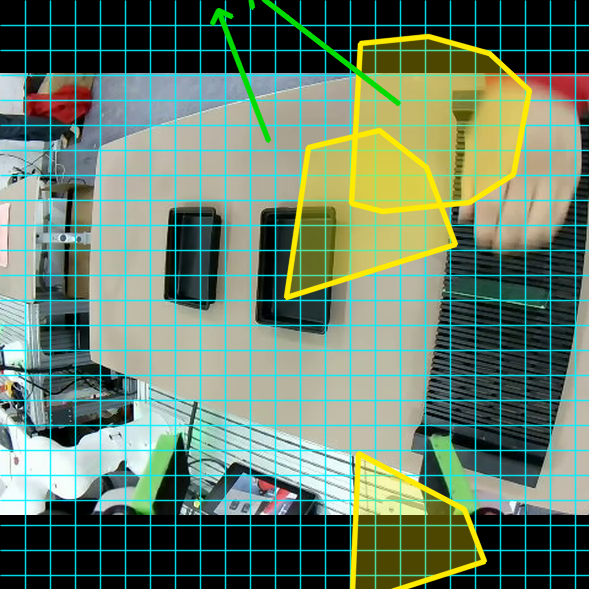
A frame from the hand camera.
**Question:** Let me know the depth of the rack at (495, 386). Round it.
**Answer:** Around 20 inches

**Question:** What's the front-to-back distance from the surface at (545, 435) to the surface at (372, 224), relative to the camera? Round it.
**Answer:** Around 7 inches

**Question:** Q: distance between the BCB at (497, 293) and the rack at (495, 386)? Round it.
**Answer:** Around 5 inches

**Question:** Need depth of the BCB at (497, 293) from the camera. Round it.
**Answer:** Around 20 inches

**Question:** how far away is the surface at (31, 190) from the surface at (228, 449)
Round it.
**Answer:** Around 62 inches

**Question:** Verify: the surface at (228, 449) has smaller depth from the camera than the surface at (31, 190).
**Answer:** Yes

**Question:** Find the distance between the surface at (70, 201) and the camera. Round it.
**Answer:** Around 87 inches

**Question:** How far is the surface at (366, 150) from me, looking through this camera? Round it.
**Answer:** Around 25 inches

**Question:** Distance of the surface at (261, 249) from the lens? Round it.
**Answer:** Around 28 inches

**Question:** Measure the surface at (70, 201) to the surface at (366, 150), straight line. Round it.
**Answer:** Around 83 inches

